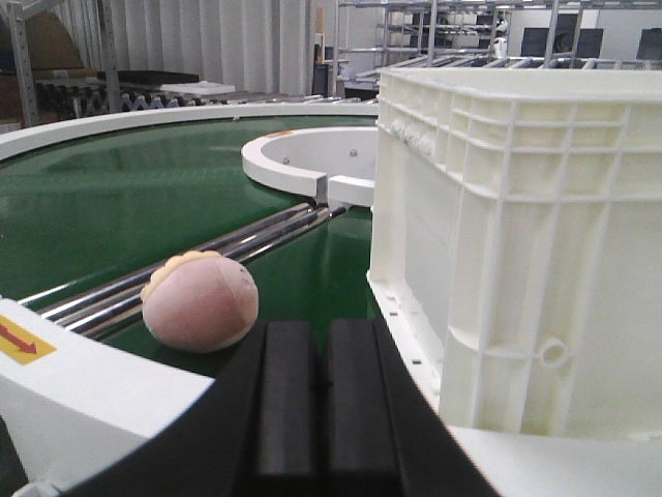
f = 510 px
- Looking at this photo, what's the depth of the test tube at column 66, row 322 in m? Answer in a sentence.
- I can't tell, because I don't see any test tube.
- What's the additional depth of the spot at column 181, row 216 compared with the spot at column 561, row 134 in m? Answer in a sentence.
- The spot at column 181, row 216 is farther from the camera than the spot at column 561, row 134 by 0.512 meters.
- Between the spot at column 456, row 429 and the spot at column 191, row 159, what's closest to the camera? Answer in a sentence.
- Of the spot at column 456, row 429 and the spot at column 191, row 159, the shallower in depth is the spot at column 456, row 429.
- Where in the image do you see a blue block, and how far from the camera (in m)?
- I don't see the blue block anywhere in the frame.
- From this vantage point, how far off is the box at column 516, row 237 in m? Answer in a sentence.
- The estimated depth of the box at column 516, row 237 from the camera is 0.270 meters.
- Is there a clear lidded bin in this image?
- no
